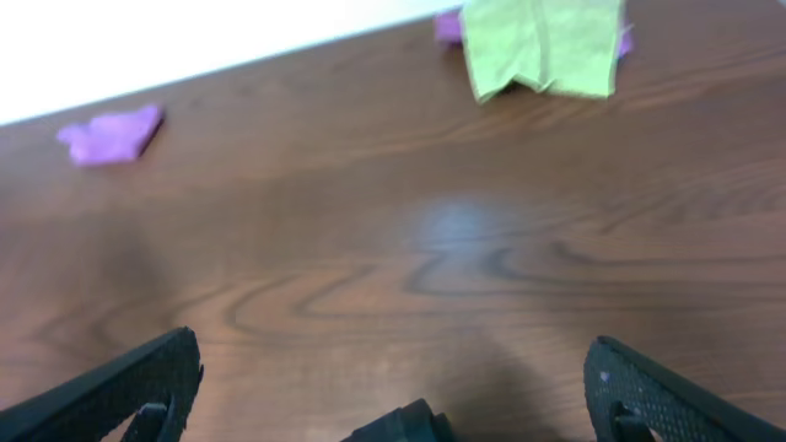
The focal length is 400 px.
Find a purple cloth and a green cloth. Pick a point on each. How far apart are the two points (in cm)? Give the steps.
Purple cloth: pixel (111, 140), depth: about 74.6 cm
Green cloth: pixel (538, 42), depth: about 56.5 cm
Offset in the image plane: about 74.6 cm
Depth offset = 74.6 - 56.5 = 18.1 cm
Straight-line distance = sqrt(offset in the image plane^2 + depth offset^2) = sqrt(74.6^2 + 18.1^2) = 76.8 cm
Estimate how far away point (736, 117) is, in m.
0.479
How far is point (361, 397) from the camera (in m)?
0.408
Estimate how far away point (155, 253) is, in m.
0.598
